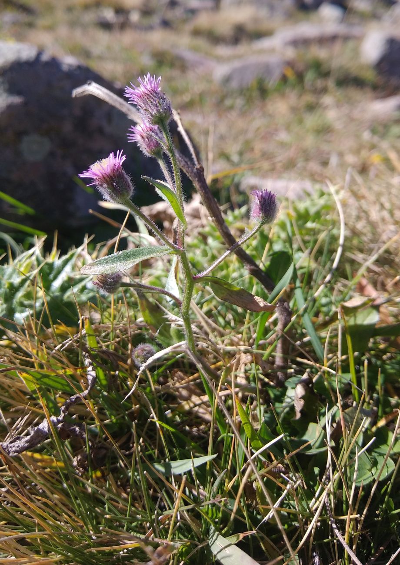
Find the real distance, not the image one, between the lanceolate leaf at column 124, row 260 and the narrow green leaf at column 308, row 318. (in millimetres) 100 mm
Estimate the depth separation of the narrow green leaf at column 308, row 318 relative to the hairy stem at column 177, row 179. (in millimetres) 44 mm
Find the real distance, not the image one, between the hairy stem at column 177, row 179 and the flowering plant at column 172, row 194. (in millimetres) 12 mm
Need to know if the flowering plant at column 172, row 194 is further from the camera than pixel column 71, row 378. no
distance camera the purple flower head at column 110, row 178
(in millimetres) 215 mm
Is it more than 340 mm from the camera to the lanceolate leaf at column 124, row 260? no
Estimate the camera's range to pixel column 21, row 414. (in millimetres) 257 mm
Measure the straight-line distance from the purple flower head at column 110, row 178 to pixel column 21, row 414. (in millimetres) 119 mm
